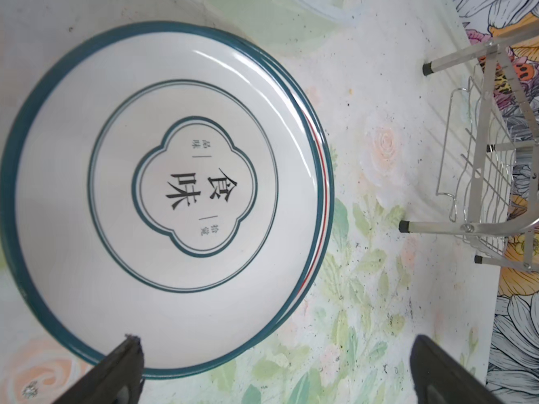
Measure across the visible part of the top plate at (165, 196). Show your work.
Real size: about 18.9 cm
Edge pixels: (1, 167), (326, 231)
Apparent size = sqrt((326 - 1)^2 + (231 - 167)^2) = 331 px
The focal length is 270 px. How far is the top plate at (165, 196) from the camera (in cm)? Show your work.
Distance from the camera = focal length * real size / apparent size = 270 * 18.9 / 331 = 15.4 cm
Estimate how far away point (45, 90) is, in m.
0.108
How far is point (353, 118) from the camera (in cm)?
30.8
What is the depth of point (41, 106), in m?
0.108
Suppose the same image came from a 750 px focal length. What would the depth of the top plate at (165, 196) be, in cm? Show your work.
Distance from the camera = focal length * real size / apparent size = 750 * 18.9 / 331 = 42.8 cm
